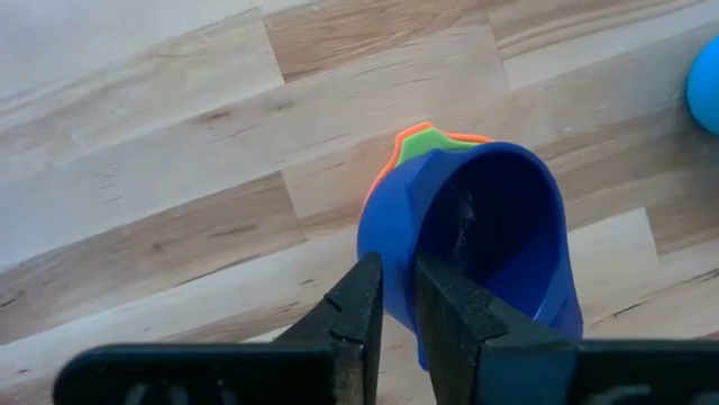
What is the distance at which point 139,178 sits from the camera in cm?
20.8

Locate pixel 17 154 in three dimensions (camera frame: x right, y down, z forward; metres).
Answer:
(-0.200, -0.028, 0.206)

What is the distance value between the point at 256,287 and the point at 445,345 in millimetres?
163

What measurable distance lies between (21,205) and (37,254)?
30 millimetres

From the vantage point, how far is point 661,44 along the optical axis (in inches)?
7.97

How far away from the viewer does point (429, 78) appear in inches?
8.01

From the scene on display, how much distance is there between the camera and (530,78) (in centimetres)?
20.4

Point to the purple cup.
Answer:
[483,241]

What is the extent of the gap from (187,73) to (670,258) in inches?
11.86

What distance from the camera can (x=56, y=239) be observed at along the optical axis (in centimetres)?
21.1

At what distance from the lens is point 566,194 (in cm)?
21.1

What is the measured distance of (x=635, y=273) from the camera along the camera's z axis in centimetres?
21.6

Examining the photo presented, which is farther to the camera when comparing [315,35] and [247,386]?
[315,35]

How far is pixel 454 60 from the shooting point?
20.3 cm

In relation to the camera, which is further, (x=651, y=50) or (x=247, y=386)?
(x=651, y=50)

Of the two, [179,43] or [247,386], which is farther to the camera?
[179,43]

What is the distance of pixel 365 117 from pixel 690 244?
0.207 meters

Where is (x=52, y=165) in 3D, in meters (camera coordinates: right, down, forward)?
(-0.181, -0.021, 0.207)
